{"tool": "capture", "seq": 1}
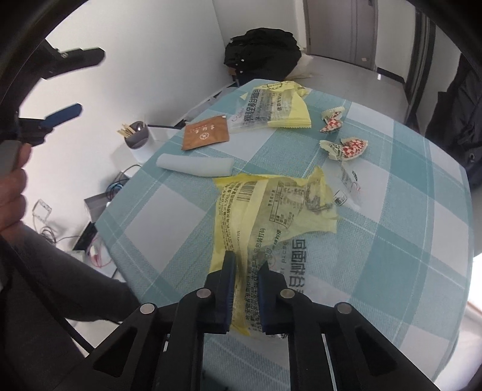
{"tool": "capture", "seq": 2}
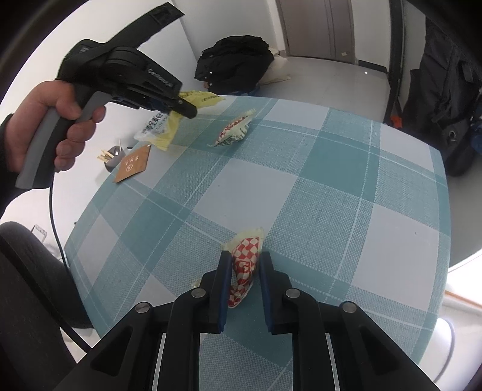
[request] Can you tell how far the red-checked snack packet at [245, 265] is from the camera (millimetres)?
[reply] I'd say 114mm.
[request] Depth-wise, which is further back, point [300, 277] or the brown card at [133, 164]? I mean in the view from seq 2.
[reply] It would be the brown card at [133, 164].
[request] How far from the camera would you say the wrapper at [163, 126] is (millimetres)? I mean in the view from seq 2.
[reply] Around 198mm.
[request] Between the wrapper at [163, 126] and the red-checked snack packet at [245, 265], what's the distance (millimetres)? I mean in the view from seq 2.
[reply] Around 191mm, point to point.
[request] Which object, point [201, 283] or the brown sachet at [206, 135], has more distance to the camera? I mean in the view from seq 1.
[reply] the brown sachet at [206, 135]
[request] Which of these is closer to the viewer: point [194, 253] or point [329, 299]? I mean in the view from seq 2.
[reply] It looks like point [329, 299] is nearer.
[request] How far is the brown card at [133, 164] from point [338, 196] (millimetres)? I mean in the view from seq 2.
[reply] Roughly 268mm.
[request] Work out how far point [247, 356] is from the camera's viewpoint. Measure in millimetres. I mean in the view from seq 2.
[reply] Estimated at 95mm.
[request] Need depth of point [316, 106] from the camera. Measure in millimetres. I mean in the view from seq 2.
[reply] It's about 208mm away.
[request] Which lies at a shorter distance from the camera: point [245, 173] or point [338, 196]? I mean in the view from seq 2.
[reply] Point [338, 196] is closer.
